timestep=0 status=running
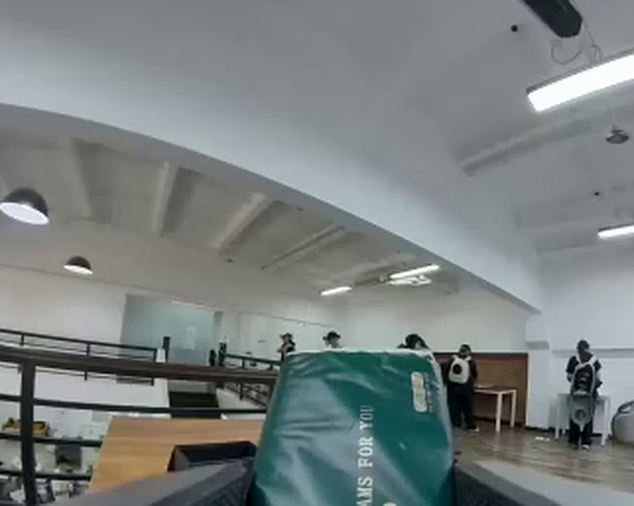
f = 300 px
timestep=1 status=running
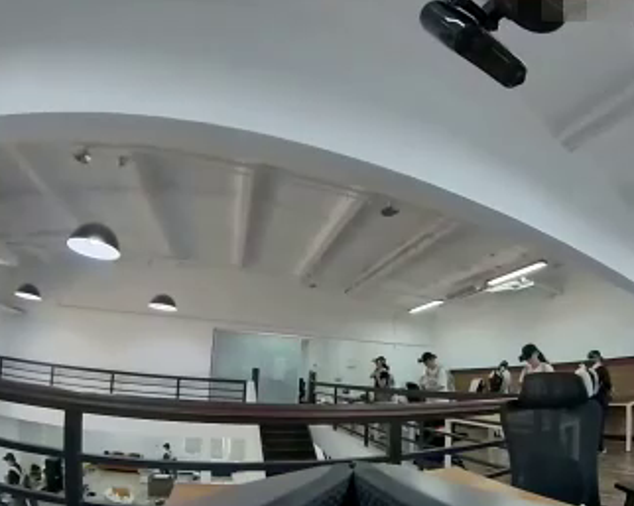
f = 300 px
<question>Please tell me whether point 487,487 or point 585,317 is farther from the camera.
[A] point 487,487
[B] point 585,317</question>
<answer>B</answer>
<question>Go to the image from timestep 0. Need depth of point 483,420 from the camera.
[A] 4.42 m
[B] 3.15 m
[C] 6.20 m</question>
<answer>A</answer>
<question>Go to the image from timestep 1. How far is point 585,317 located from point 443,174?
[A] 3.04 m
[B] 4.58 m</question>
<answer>B</answer>
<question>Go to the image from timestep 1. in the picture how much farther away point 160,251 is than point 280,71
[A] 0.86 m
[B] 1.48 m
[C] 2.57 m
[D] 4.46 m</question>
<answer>D</answer>
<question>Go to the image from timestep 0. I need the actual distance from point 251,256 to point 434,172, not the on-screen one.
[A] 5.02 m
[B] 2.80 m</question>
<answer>A</answer>
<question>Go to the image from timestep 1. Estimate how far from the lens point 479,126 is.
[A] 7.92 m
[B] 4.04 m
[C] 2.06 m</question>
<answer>C</answer>
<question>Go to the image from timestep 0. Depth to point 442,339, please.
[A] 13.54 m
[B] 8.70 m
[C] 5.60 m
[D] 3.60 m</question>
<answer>C</answer>
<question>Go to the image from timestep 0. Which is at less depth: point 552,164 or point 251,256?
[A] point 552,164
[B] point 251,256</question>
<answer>A</answer>
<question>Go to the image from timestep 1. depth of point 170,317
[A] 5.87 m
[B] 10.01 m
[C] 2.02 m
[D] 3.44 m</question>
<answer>A</answer>
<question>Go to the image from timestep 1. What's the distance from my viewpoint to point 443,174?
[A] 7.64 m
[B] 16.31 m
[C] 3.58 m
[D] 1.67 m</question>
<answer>D</answer>
